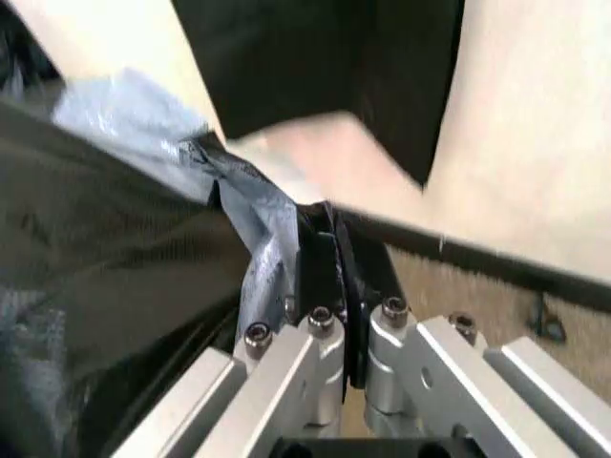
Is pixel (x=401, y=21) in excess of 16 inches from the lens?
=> no
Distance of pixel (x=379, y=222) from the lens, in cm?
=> Estimated at 53.5 centimetres.
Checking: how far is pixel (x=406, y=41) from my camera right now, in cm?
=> It's 26.8 centimetres away.
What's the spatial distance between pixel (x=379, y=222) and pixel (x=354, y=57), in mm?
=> Around 256 millimetres, point to point.
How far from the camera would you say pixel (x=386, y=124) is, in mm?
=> I'd estimate 351 millimetres.
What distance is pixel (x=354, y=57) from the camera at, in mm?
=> Depth: 328 millimetres.
